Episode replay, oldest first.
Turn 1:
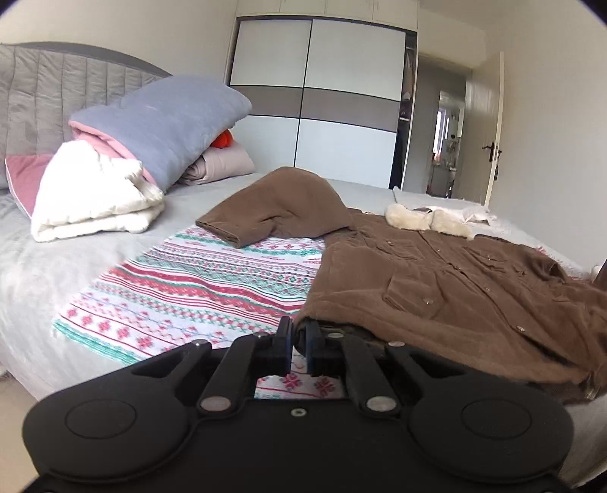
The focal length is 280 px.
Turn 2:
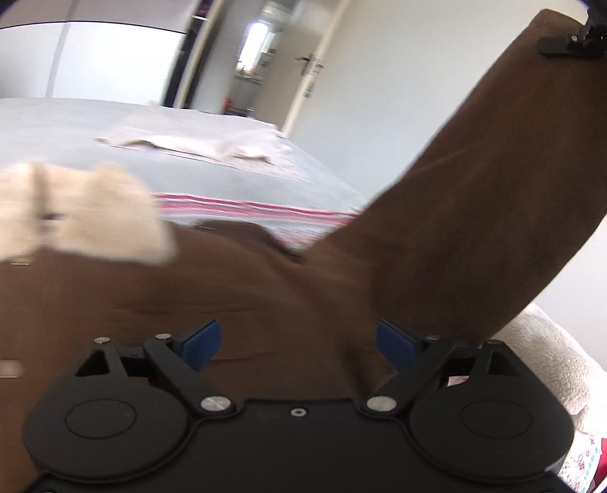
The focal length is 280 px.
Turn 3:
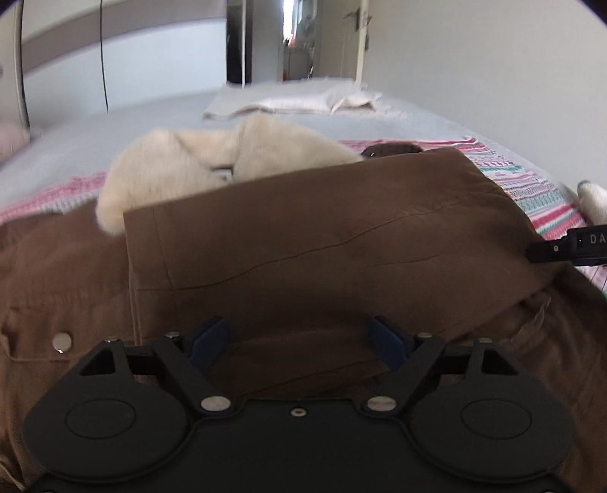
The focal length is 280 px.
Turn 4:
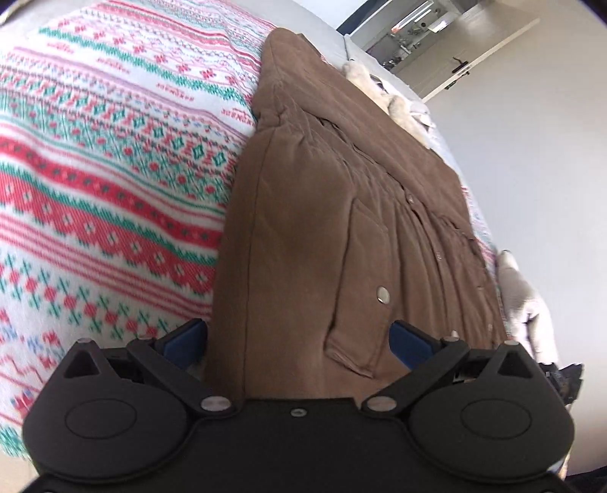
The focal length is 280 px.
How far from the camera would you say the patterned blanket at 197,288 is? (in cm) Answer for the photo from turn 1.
31.9 centimetres
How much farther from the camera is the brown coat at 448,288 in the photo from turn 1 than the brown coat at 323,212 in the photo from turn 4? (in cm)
12.7 centimetres
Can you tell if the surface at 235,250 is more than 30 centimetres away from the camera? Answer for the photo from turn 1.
yes
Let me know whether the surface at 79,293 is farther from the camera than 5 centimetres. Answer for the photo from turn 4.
yes
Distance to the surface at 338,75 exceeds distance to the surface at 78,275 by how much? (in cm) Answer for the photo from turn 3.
158.4 centimetres
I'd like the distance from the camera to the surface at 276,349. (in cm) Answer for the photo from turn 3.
14.1 centimetres
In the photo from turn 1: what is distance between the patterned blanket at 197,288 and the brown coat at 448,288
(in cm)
32.4 centimetres
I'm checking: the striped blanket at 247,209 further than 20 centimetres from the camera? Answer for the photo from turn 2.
yes
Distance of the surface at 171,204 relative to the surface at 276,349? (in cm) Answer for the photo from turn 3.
12.1 centimetres
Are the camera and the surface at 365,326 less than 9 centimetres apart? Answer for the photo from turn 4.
no
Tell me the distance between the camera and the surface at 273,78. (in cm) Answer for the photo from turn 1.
207.1 centimetres
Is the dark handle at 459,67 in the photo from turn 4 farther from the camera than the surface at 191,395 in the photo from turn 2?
yes
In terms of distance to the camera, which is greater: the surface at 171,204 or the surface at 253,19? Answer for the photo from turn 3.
the surface at 253,19
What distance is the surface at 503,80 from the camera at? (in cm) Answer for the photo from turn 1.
150.9 centimetres
